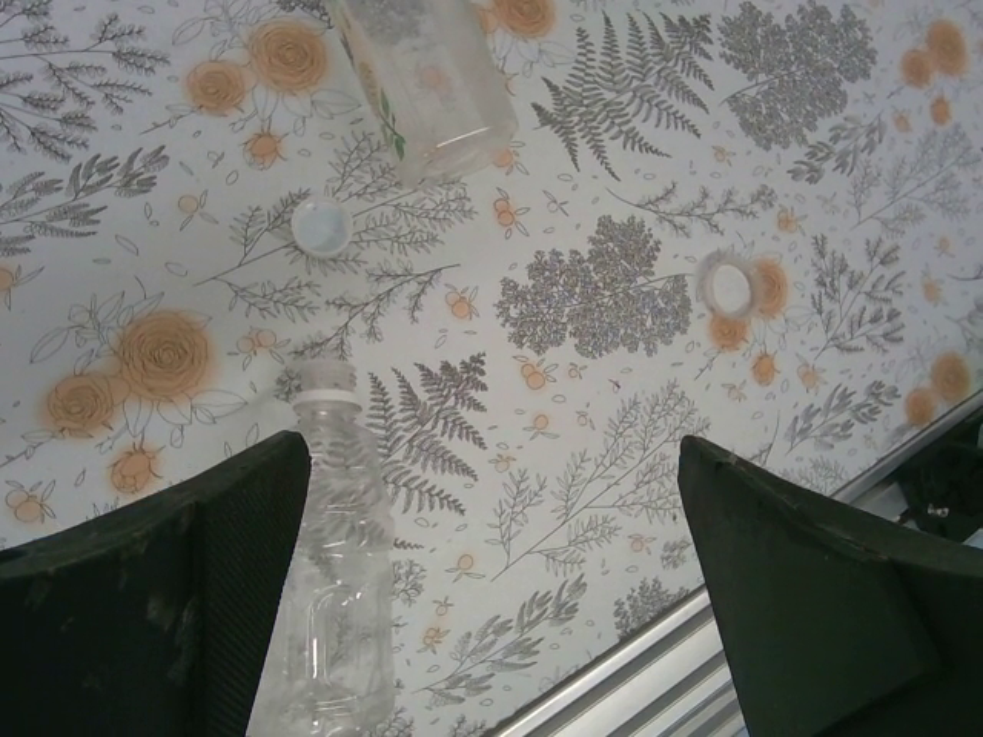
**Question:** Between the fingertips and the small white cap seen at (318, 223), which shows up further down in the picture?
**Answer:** The fingertips

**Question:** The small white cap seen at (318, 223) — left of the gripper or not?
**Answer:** Yes

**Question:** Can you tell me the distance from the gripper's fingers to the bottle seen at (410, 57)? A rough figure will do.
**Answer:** 23 centimetres

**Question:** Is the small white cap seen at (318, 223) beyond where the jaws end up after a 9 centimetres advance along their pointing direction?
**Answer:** Yes

